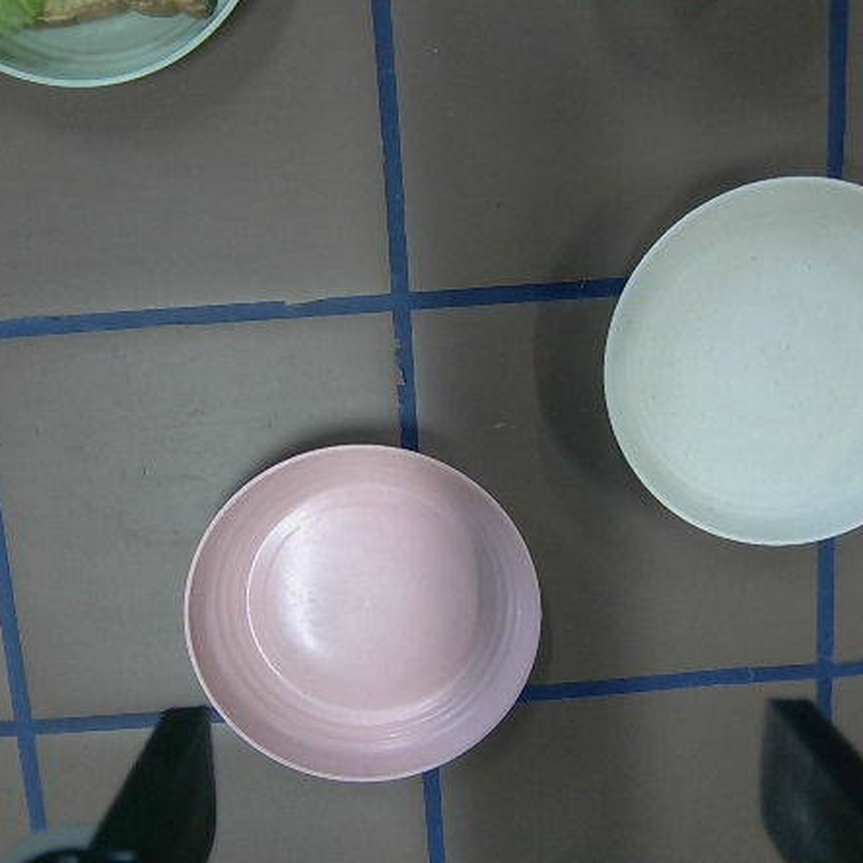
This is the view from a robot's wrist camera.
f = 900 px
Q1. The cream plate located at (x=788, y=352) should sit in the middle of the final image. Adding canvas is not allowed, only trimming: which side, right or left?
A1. left

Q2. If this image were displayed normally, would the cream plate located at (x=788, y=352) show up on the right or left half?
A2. right

